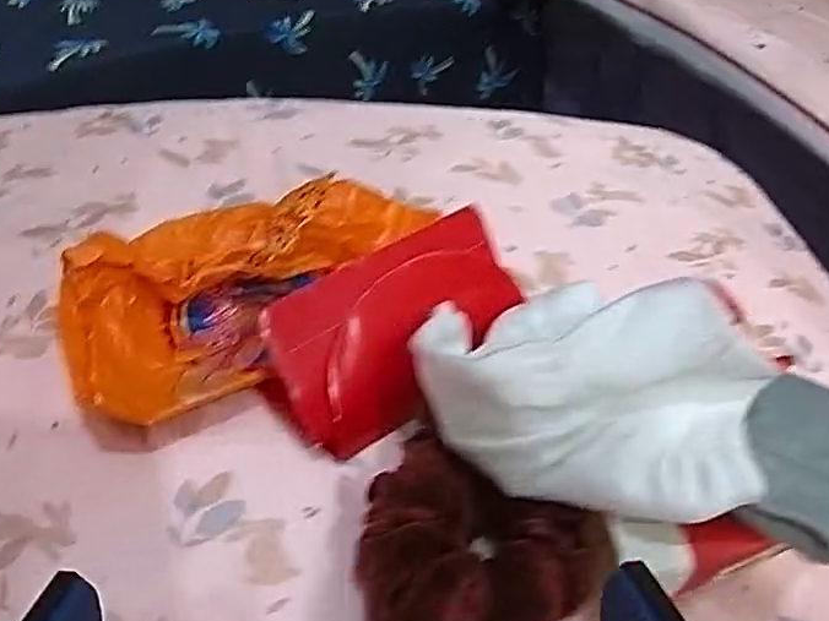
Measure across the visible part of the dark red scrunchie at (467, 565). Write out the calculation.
Real size ≈ 6.0 cm
Edges: (362, 519), (563, 620)
Apparent size = √((563 - 362)² + (620 - 519)²) = 225 px
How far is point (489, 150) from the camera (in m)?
0.37
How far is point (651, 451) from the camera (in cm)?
18.1
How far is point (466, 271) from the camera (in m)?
0.25
